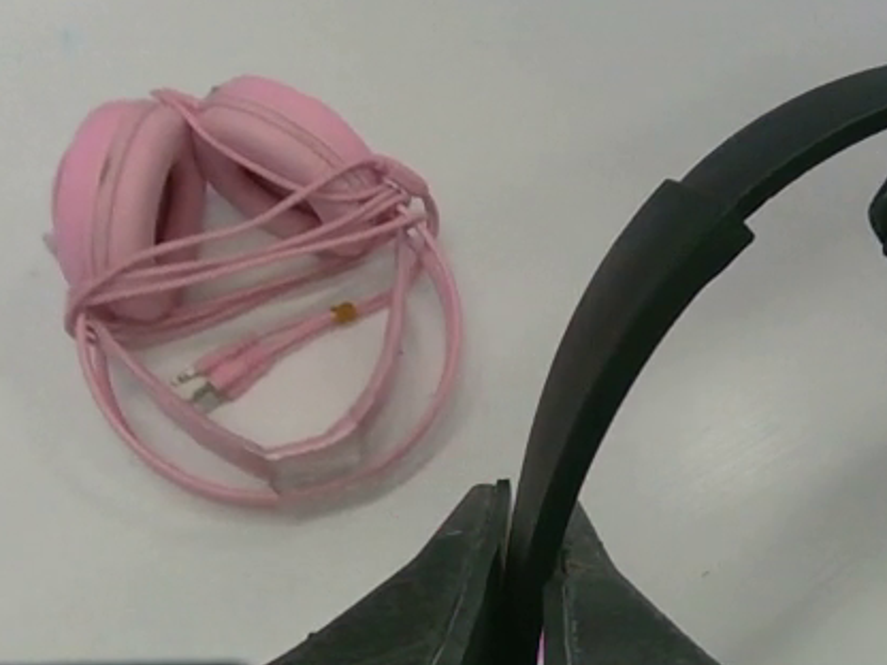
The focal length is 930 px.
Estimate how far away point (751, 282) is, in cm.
55.8
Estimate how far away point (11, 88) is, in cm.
53.5
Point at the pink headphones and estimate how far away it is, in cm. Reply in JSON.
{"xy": [254, 143], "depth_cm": 42.9}
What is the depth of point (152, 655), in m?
0.413
